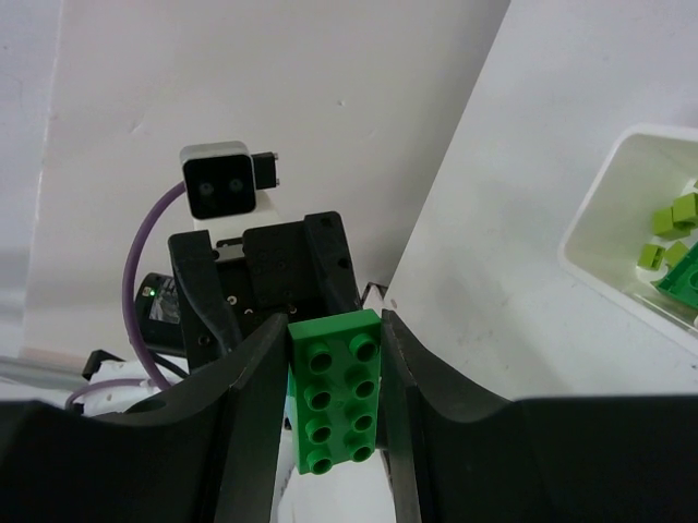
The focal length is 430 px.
Q: Identify the one closer to the camera: the point at (372, 294) or the point at (134, 99).
A: The point at (134, 99)
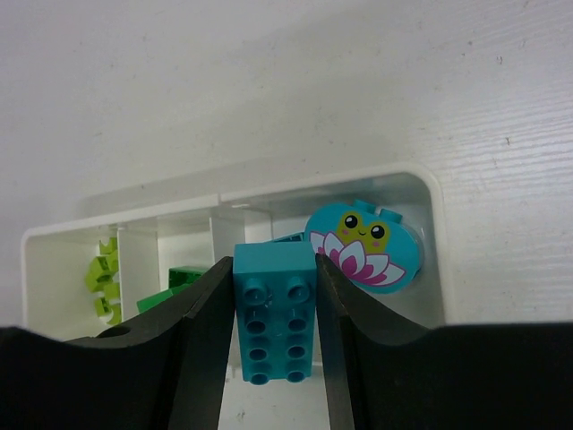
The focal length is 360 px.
Q: Identify the one closer to the camera: the point at (121, 355) or the point at (242, 240).
A: The point at (121, 355)
